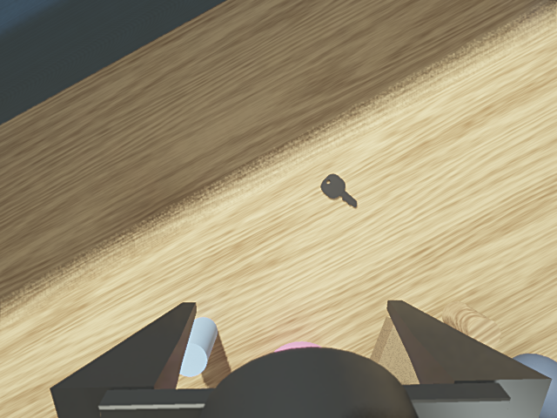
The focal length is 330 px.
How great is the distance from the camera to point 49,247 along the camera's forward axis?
1.042 feet

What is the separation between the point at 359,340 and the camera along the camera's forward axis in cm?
33.1

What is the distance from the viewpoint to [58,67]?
17.95 inches

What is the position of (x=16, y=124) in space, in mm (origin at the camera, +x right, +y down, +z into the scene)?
(-246, -79, 309)

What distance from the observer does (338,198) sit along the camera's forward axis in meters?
0.320

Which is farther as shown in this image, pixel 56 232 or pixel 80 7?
pixel 80 7

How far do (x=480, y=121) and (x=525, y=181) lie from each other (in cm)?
7.4

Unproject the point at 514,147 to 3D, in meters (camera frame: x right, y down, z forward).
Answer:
(0.230, -0.060, 0.320)

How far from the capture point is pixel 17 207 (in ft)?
1.032

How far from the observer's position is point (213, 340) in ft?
1.000

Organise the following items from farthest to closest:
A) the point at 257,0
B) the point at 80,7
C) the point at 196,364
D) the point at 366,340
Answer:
the point at 80,7
the point at 366,340
the point at 257,0
the point at 196,364

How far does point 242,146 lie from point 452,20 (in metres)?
0.231

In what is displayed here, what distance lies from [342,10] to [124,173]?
0.256 m

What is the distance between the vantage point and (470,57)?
31.3 centimetres

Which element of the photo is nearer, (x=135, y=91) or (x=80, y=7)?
(x=135, y=91)

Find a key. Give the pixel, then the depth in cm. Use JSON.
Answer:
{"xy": [337, 189], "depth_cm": 31.6}

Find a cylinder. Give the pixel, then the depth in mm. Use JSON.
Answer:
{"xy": [198, 347], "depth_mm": 272}

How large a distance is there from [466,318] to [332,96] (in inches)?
9.34

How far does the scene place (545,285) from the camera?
0.331 metres
